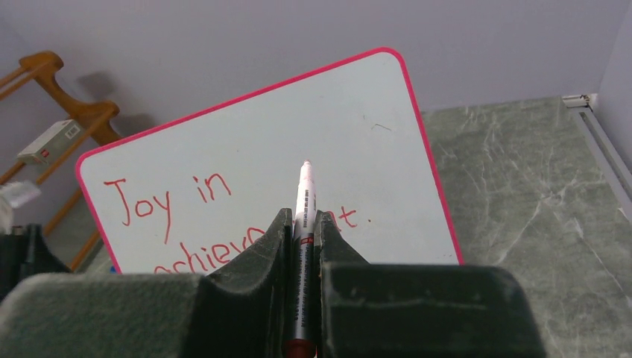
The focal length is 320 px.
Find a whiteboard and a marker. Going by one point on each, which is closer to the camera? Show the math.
Whiteboard: pixel (189, 186), depth ≈ 39.2 cm
Marker: pixel (301, 330), depth ≈ 8.8 cm
Compare the depths: 8.8 < 39.2
Closer: marker
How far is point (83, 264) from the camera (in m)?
0.648
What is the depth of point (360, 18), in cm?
57.8
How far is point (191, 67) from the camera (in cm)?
72.1
